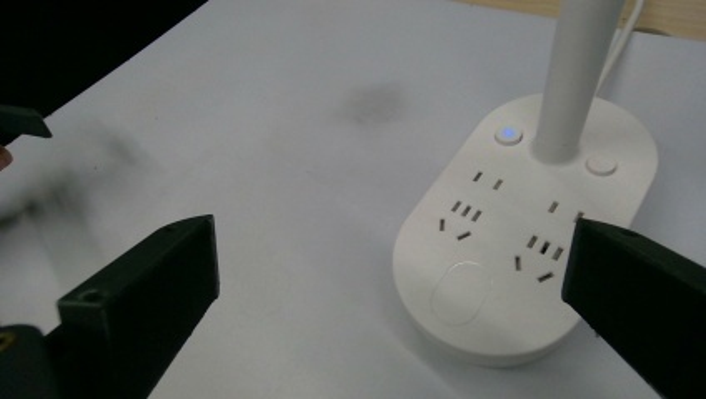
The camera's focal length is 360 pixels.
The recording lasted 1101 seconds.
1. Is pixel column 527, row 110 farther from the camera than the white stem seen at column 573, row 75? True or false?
True.
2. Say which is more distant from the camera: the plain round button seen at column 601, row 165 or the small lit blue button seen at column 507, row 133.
The small lit blue button.
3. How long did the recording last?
The recording lasted 1101 seconds.
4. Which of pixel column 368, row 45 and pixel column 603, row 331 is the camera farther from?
Pixel column 368, row 45.
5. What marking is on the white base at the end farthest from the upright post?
A thin oval outline
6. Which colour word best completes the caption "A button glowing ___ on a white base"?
Blue
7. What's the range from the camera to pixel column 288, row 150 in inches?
12.5 inches.
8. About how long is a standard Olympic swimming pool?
A standard Olympic swimming pool is 50 metres long.
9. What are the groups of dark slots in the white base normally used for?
They are normally used for plugging in electrical devices.
